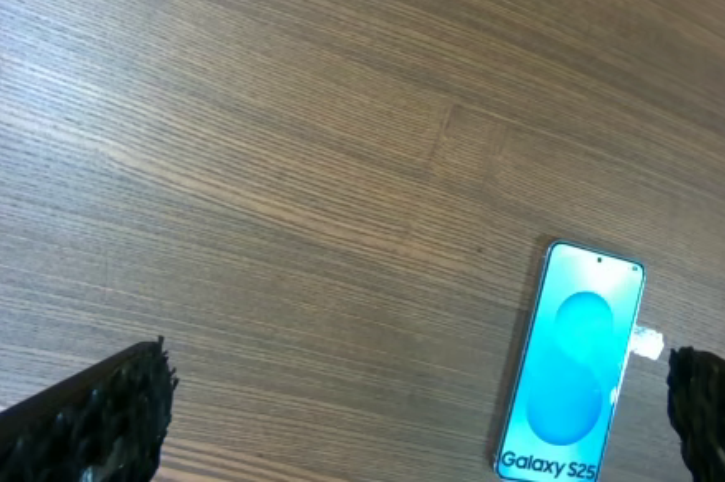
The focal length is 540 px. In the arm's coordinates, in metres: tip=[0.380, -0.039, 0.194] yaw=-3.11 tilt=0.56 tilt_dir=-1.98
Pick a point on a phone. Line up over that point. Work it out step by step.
Phone: pixel (592, 283)
Going straight down, the gripper lands at: (330, 263)
Offset right in the picture ≈ 0.160 m
Offset up in the picture ≈ -0.013 m
Picture right, in the arm's axes = (cos(yaw), sin(yaw)) = (cos(-3.11), sin(-3.11)) = (-1.000, -0.032)
Picture up, in the arm's axes = (-sin(yaw), cos(yaw)) = (0.032, -1.000)
Move = offset right × picture right + offset up × picture up = 0.160 × (-1.000, -0.032) + (-0.013) × (0.032, -1.000) = (-0.160, 0.008) m
New position = tip + move = (0.380, -0.039) + (-0.160, 0.008) = (0.220, -0.031) m
Distance to move = √((-0.160)² + 0.008²) = 0.160 m
Lined up before the move (within 0.02 m)? 0.160 ≥ 0.02, so no
